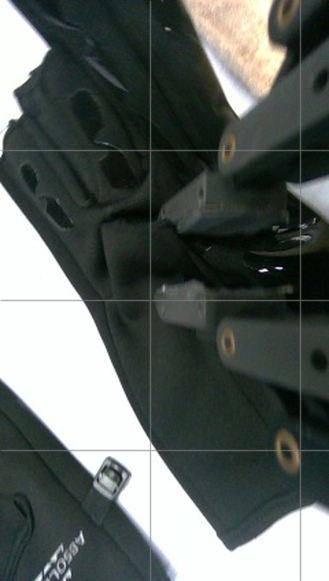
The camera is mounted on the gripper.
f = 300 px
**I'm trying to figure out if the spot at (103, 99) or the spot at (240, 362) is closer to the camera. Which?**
The spot at (240, 362).

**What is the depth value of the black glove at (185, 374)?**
10.1 centimetres.

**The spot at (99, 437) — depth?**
13.9 centimetres.

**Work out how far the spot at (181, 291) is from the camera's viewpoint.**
8.7 centimetres.

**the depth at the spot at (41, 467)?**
14.3 centimetres.

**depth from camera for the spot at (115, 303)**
11.3 centimetres.

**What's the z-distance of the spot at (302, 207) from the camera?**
9.0 centimetres.

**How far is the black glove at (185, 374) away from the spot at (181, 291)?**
3.2 centimetres.

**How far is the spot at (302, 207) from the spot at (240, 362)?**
5.4 centimetres.

